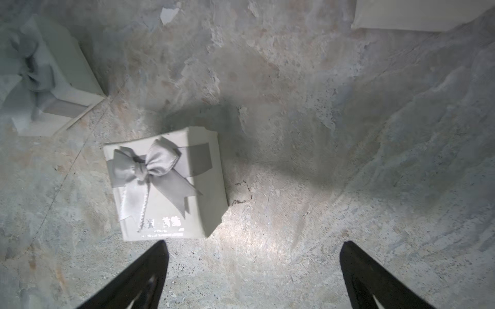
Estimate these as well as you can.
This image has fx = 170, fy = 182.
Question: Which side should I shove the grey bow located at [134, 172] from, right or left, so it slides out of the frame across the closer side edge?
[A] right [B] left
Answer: [A] right

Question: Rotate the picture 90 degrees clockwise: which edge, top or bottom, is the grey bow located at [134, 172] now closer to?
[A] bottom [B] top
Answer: [B] top

